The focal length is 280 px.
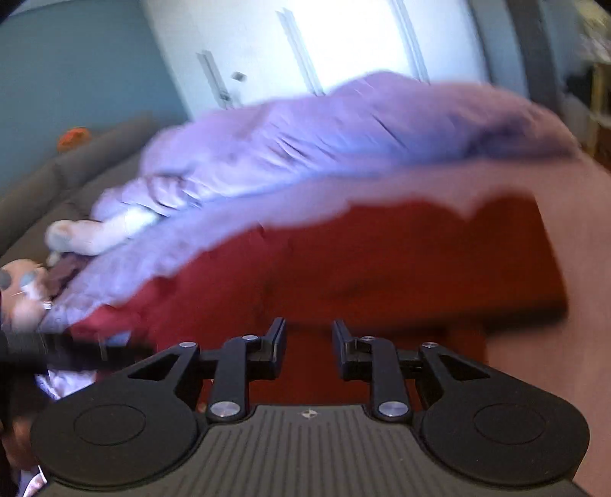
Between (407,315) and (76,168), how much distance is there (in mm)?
1775

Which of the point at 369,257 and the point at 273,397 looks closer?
the point at 273,397

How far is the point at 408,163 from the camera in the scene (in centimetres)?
53.5

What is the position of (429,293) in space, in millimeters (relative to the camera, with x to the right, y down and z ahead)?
(115, 35, 256)

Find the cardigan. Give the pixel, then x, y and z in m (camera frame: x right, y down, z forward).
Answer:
(381, 268), at (0.082, 0.014, 0.317)

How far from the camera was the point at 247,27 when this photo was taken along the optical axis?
1.699m

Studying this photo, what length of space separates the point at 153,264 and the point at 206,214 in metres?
0.227

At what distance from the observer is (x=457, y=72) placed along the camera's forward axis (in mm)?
1582

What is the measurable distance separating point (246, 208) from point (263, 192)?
78 millimetres

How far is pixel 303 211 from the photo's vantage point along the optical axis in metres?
0.542

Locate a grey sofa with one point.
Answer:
(57, 172)

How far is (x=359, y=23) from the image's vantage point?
1537 millimetres

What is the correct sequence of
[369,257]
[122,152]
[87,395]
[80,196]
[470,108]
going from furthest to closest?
1. [122,152]
2. [80,196]
3. [470,108]
4. [369,257]
5. [87,395]

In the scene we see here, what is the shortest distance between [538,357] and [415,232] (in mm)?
217

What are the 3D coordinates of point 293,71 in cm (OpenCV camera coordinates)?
(-12.5, -145.2, 189.8)

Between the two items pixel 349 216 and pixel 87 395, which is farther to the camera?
pixel 349 216

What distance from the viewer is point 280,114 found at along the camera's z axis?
102.3 centimetres

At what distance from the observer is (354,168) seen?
0.594 metres

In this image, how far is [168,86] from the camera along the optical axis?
206.4 centimetres
